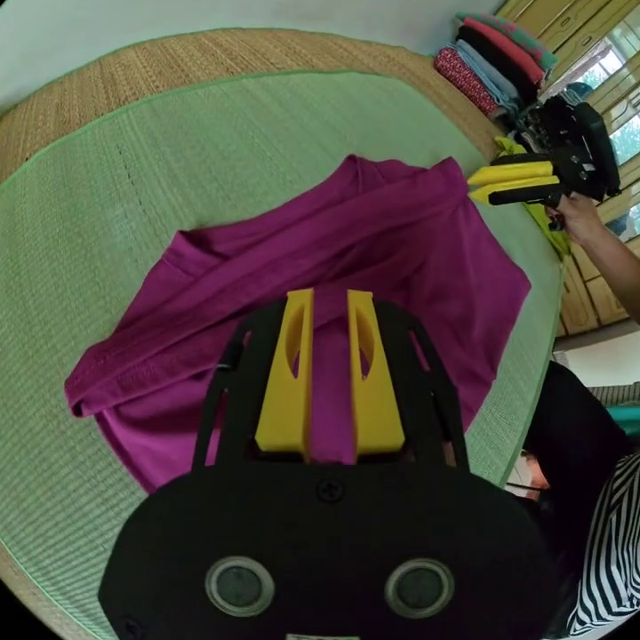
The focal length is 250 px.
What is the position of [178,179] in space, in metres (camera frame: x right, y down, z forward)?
(-0.157, -0.150, 0.220)

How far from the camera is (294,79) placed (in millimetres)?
328

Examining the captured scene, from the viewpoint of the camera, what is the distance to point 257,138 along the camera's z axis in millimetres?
266

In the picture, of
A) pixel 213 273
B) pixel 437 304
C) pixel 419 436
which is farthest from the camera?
pixel 437 304

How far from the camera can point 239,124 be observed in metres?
0.262

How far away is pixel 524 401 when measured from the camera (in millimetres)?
296

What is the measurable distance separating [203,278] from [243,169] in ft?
0.474

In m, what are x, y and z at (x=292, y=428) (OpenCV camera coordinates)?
(-0.008, 0.031, 0.068)

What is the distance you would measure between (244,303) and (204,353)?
5.4cm

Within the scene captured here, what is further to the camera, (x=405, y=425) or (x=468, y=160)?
(x=468, y=160)

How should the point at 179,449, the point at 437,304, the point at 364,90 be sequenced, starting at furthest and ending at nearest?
1. the point at 364,90
2. the point at 437,304
3. the point at 179,449

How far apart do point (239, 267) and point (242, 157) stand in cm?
15.0

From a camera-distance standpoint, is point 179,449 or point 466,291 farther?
point 466,291

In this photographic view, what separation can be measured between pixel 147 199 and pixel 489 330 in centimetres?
43.7

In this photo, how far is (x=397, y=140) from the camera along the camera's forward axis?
0.369 metres

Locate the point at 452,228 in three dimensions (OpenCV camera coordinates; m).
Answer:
(0.194, -0.131, 0.317)

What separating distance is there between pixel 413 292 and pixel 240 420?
245 mm

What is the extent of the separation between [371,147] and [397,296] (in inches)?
10.26

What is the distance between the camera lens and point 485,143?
1.822 feet

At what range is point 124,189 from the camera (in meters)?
0.197

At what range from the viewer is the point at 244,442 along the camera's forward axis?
0.210 ft

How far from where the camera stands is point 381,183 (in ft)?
0.991

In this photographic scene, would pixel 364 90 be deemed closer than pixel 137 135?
No
